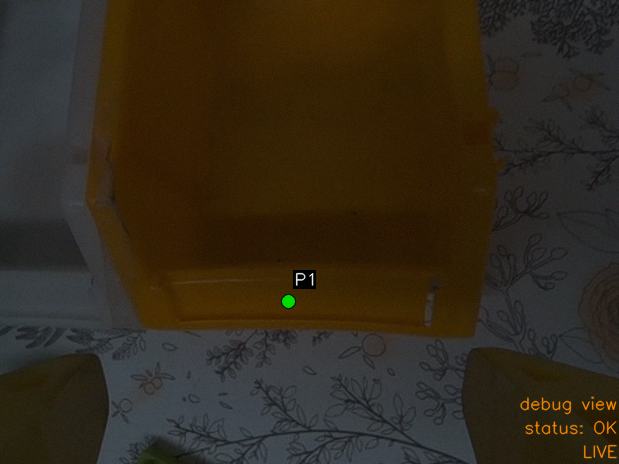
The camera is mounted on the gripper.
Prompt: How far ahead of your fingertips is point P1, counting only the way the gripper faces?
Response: Around 8.3 centimeters

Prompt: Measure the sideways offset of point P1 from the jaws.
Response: 0.3 centimeters to the right

